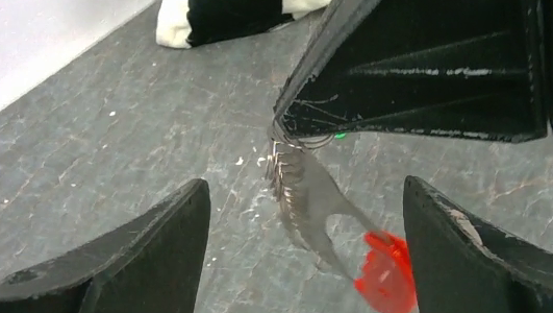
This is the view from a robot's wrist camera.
How far away from the viewer does the point at x=130, y=23 sit (centimeters)? No need to be exact. Digits only.
73

I'd like the distance from the camera to the point at x=97, y=48. (Unit: centimeters) No need to be exact. Digits only.
70

Tell me the depth offset from the point at x=104, y=160 to the point at x=130, y=37. (Unit: centimeters) No need to be exact. Digits only.
14

The point at x=129, y=212 vs the point at x=48, y=20, which is nearer the lens?
point at x=129, y=212

Looking at this photo, what's the depth of the point at x=211, y=277 (centimeters)? No need to be exact. Digits only.
45

